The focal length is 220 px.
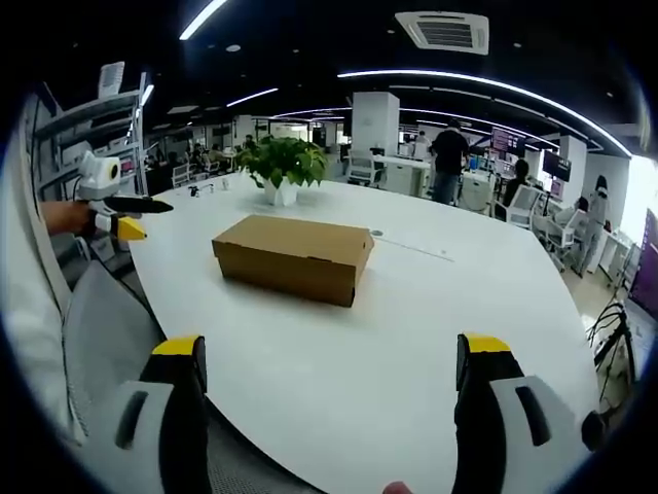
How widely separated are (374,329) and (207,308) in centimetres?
30.5

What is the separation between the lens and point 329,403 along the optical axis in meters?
0.21

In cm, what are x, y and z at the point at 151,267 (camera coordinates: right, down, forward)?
(-49.5, 6.6, 44.9)

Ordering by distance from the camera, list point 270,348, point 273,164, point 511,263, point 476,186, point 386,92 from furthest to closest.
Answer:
point 386,92 → point 476,186 → point 273,164 → point 511,263 → point 270,348

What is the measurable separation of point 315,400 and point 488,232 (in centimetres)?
86.2

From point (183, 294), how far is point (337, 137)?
619.6cm

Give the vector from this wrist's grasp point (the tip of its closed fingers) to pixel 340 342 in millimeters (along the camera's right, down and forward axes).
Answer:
(5, 94, 177)

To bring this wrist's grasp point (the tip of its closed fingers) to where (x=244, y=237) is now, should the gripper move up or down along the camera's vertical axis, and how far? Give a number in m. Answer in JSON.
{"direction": "up", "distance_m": 0.068}

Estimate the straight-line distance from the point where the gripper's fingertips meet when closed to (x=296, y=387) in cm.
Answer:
17.5

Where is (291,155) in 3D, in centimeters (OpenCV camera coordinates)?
(-14.9, -34.0, 78.6)

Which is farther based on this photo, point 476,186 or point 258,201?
point 476,186

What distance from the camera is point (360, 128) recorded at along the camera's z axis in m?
5.23

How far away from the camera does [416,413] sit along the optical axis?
19.0 centimetres

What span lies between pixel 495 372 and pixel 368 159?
11.769ft

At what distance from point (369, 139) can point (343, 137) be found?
0.84 meters

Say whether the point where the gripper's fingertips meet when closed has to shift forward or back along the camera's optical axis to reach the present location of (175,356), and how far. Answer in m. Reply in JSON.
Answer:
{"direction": "back", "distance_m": 0.058}

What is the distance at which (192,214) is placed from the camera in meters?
0.82

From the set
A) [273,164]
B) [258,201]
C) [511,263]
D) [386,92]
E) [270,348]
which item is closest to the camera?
[270,348]

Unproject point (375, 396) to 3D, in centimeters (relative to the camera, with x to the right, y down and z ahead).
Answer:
(5.8, 19.4, 21.9)

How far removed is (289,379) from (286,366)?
2.1 centimetres

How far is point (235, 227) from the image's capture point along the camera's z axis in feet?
1.48

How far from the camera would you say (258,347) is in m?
0.29

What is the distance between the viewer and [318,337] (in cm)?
31.3

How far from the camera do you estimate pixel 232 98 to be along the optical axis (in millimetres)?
4664

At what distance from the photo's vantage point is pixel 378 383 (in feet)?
0.78

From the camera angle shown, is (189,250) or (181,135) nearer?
(189,250)
